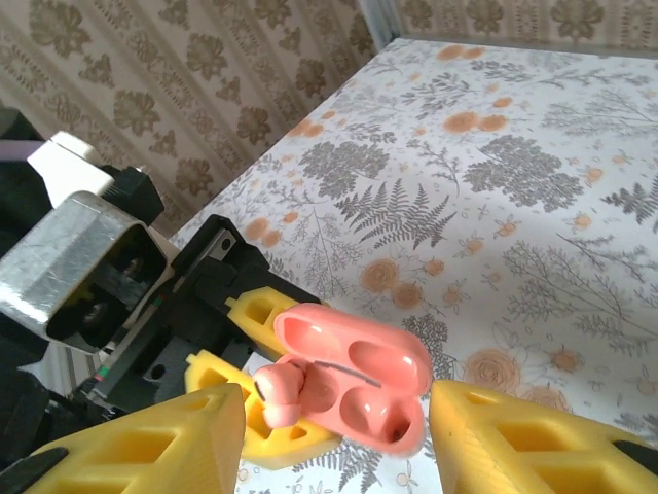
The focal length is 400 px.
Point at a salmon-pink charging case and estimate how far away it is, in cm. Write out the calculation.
Location: (366, 367)
Endpoints: (282, 357), (419, 399)
Apparent size = √((419 - 282)² + (399 - 357)²) = 143 px
True size ≈ 5.4 cm
Depth = focal length × true size / apparent size = 400 × 5.4 / 143 = 15.1 cm
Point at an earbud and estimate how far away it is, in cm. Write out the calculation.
Location: (280, 381)
Endpoints: (276, 364), (288, 425)
Apparent size = √((288 - 276)² + (425 - 364)²) = 62 px
True size ≈ 2.0 cm
Depth = focal length × true size / apparent size = 400 × 2.0 / 62 = 12.9 cm
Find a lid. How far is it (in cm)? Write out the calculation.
Location: (319, 333)
Endpoints: (278, 316), (431, 374)
Apparent size = √((431 - 278)² + (374 - 316)²) = 164 px
True size ≈ 5.7 cm
Depth = focal length × true size / apparent size = 400 × 5.7 / 164 = 13.9 cm
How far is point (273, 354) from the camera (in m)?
0.177
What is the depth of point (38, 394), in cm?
37.7
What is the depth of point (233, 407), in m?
0.085
